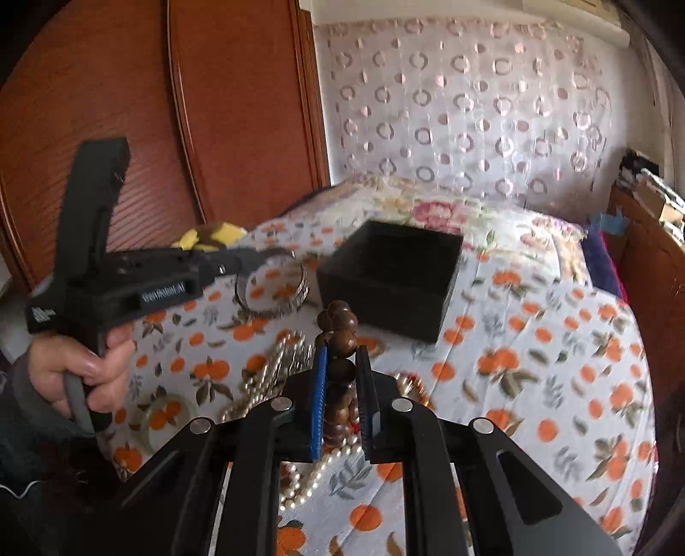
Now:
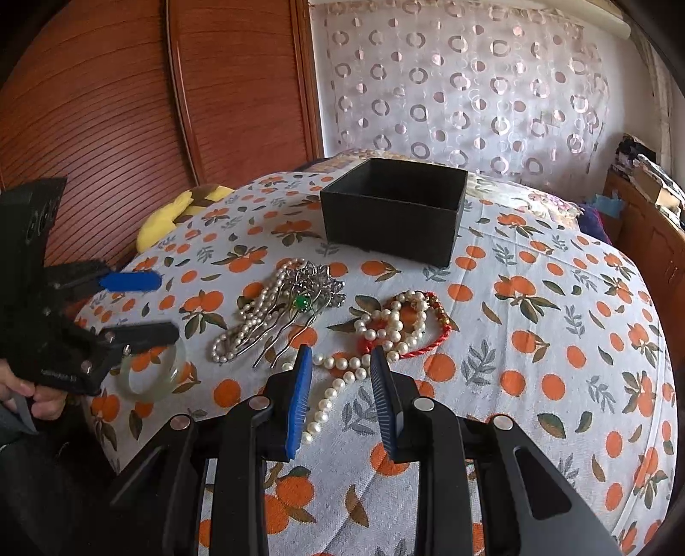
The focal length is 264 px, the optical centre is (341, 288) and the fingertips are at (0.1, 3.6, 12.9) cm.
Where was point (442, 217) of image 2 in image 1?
[429, 302]
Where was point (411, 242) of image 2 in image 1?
[400, 321]
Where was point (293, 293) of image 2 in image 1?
[291, 371]
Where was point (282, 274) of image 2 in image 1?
[281, 350]
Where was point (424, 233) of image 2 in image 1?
[412, 315]
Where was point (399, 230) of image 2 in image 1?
[389, 311]
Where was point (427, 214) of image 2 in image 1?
[415, 300]
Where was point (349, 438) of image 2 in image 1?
[334, 501]
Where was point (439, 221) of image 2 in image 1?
[426, 307]
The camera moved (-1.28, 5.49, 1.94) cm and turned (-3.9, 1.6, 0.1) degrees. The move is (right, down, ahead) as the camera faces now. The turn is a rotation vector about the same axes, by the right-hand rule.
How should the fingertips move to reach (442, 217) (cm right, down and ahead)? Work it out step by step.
Same point in image 1: (429, 302)
Lens distortion: too large to triangulate
Depth by eye: about 19.1 cm
Right of the camera: about 7.9 cm
Down from the camera: about -5.6 cm
From the fingertips = (right, down, depth) - fingertips = (7.9, -5.6, 19.1) - (0.1, 3.6, 12.9) = (7.8, -9.2, 6.2) cm
Would the fingertips close on that exact spot? no
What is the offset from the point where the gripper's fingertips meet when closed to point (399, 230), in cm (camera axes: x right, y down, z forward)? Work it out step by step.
Same point in image 1: (389, 311)
Lens distortion: small
Corrected for the turn = (389, 311) rotated by (3.9, -1.6, -0.1) degrees = (381, 293)
Parallax in y = 293 - 230 = 63 px
Pixels from centre = 293 - 288 = 5 px
Depth = (focal length * move down - pixels from centre * move ahead) / parallax = (264 * 5.49 - 5 * 1.94) / 63 = (1449.36 - 9.7) / 63 = 1439.66 / 63 = 22.9 cm
Right of the camera: about 5.2 cm
Down from the camera: about -5.2 cm
From the fingertips = (right, down, depth) - fingertips = (5.2, -5.2, 22.9) - (0.1, 3.6, 12.9) = (5.1, -8.8, 10.0) cm
Would the fingertips close on that exact spot? no
